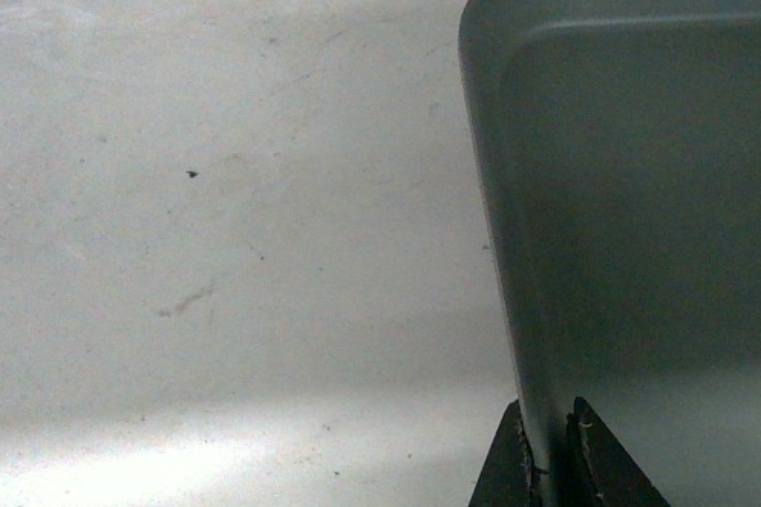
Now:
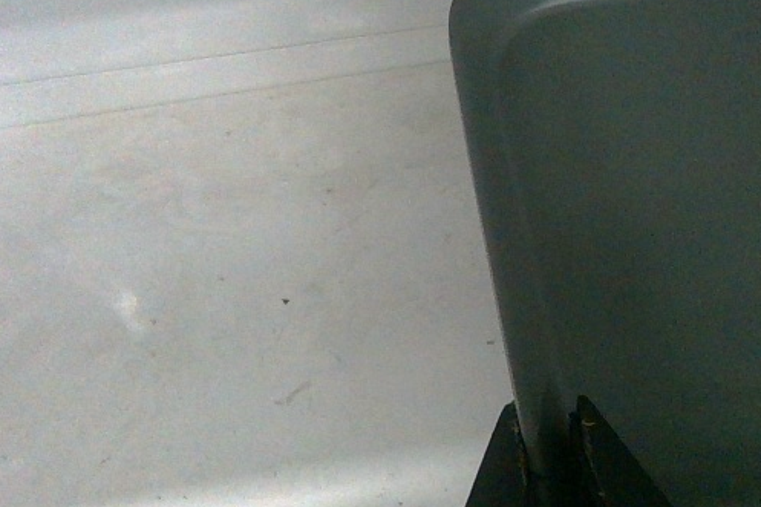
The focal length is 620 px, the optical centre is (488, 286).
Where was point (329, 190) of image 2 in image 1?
[272, 41]
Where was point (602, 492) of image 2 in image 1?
on the gripper
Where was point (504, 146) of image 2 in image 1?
moved
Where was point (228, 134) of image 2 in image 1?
out of view
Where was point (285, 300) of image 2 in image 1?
[192, 174]
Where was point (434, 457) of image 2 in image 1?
[393, 405]
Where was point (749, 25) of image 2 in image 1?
out of view
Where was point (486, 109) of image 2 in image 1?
moved
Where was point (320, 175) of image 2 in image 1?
[262, 21]
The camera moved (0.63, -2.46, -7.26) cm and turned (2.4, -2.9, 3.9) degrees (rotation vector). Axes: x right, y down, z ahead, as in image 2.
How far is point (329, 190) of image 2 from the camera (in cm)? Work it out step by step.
Same point in image 1: (272, 41)
Lens distortion: small
Without the rotation = (272, 41) rotated by (-2.4, 2.9, -3.9) degrees = (295, 88)
Shift in y = 88 - 190 = -102 px
Pixels from centre = 88 - 286 = -198 px
Depth = (focal length * move down - pixels from centre * move ahead) / shift = (620 * (-2.46) - (-198) * (-7.26)) / (-102) = (-1525.2 - 1437.48) / (-102) = -2962.68 / (-102) = 29.0 cm
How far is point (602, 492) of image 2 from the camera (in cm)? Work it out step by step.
Same point in image 1: it moves with the camera, so can't triangulate
Depth by eye ~ 7.7 cm
